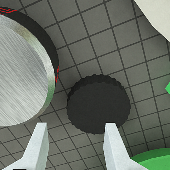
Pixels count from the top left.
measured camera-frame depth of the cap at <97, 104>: 15 cm
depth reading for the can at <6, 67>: 11 cm
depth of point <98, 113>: 15 cm
